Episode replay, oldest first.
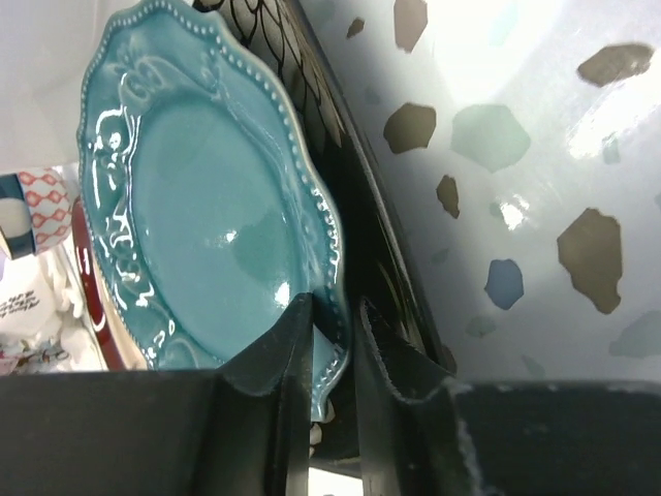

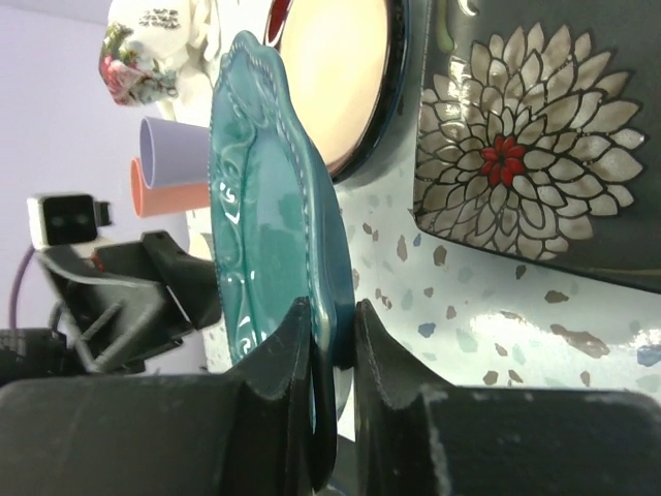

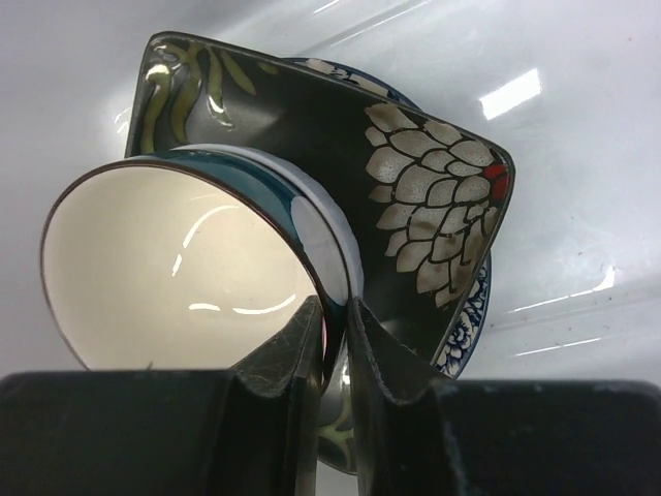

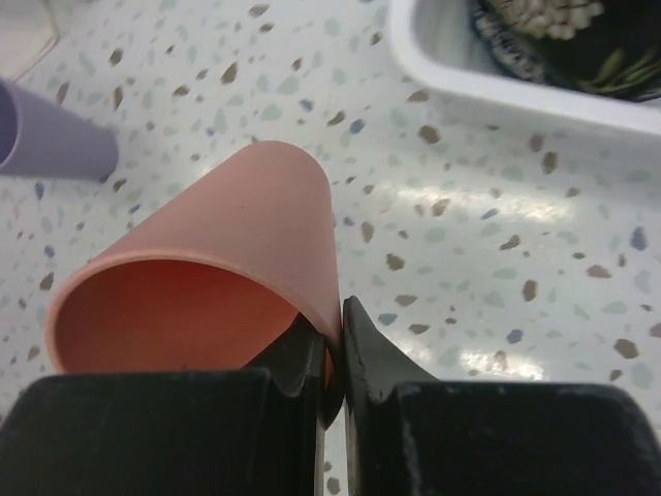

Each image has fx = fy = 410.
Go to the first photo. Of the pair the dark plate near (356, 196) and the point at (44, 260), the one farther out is the point at (44, 260).
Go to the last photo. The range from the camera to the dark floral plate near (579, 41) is 31 centimeters.
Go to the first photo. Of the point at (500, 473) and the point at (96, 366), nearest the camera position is the point at (500, 473).
